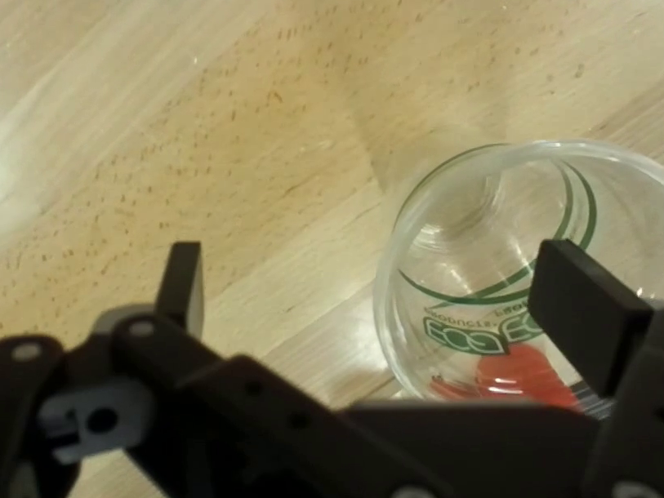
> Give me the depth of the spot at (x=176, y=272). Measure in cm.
13.6 centimetres
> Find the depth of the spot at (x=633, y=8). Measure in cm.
26.8 centimetres
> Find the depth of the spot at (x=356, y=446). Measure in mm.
76 millimetres
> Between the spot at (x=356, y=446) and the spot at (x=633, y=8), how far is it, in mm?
262 millimetres
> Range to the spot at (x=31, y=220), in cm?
28.2 centimetres
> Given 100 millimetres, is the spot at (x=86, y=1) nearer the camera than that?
no
